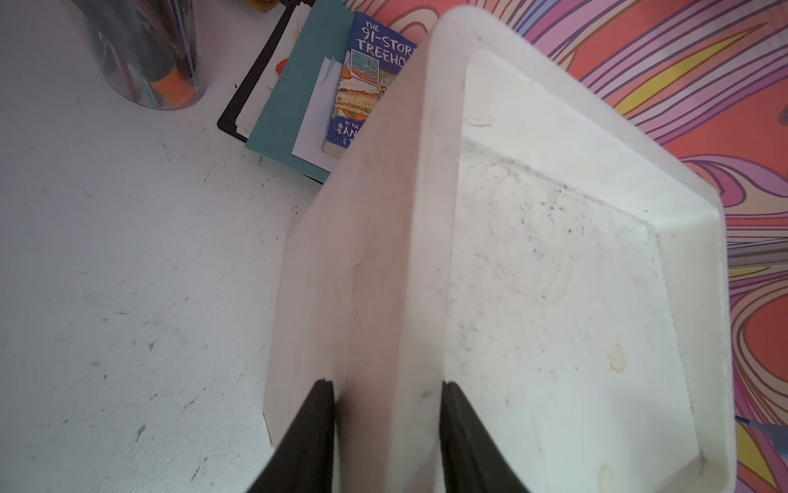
Where along the depth axis is the blue book at pixel <379, 54>, counting from the camera in inches? Just the number.
Answer:
14.4
Tell me the sideways offset of the blue book at pixel <379, 54> relative to the end effector. Measure in inches. Just the number. Count right as positive.
Answer:
-0.8
vertical offset, wrist-cam image, gripper line to the blue book at pixel <379, 54>
Measure in inches. Just the number. Use signs: + is down.
Answer:
-5.2
